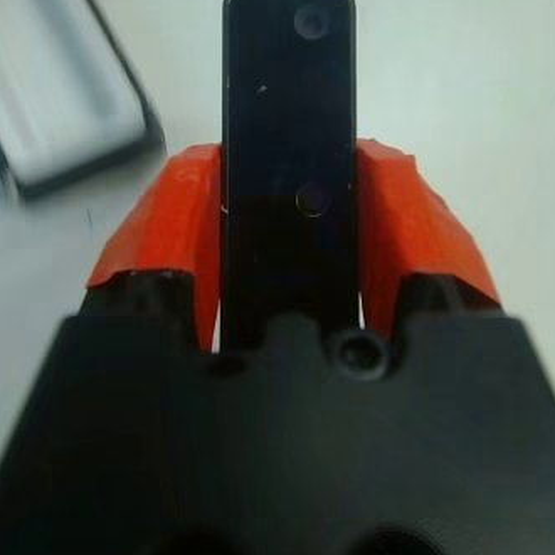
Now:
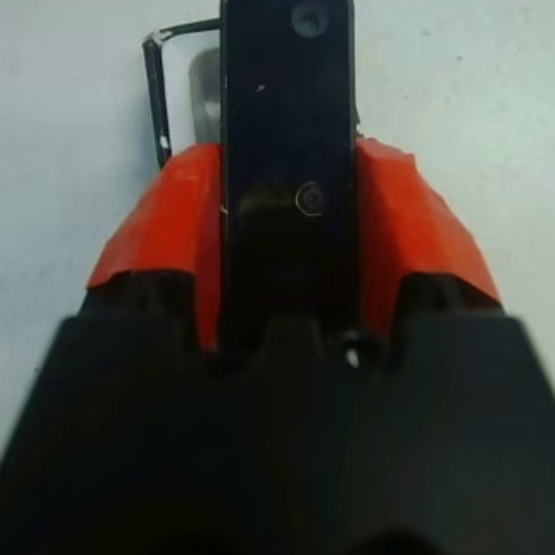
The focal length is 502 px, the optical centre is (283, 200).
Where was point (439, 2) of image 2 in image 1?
out of view
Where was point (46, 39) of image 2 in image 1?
out of view
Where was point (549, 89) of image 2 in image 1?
out of view
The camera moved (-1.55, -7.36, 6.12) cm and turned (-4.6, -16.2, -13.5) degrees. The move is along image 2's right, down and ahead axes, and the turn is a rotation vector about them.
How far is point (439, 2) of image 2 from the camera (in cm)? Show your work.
Same point in image 1: out of view, so can't triangulate
Depth by eye ~ 14.7 cm
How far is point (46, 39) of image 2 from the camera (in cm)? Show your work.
Same point in image 1: out of view, so can't triangulate
Depth by eye ~ 15.4 cm
